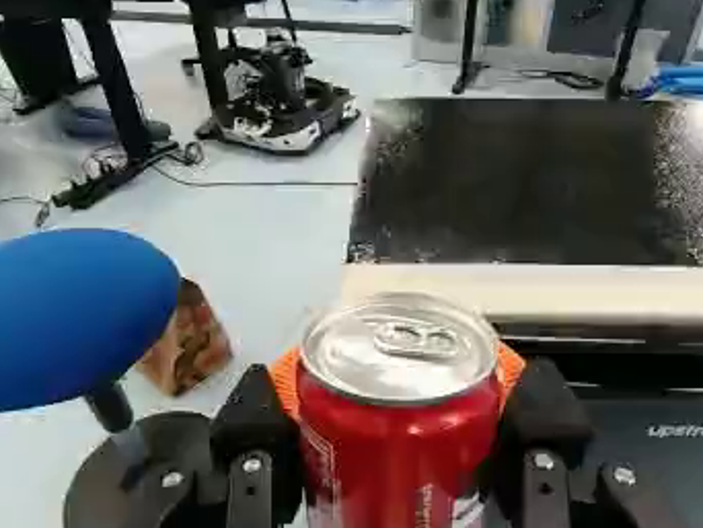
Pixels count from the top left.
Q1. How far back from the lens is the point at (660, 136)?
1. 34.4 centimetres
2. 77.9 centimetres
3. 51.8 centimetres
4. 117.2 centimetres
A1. 3

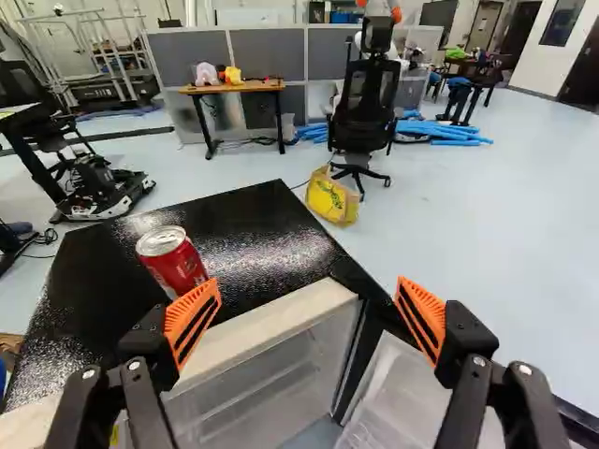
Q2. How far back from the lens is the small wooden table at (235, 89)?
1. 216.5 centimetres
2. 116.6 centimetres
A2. 1

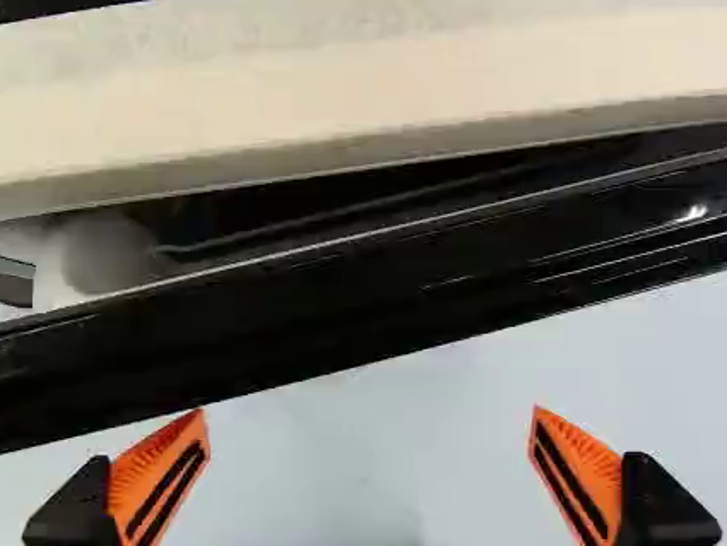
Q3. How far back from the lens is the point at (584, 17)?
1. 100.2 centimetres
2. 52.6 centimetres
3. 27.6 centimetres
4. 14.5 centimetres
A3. 4

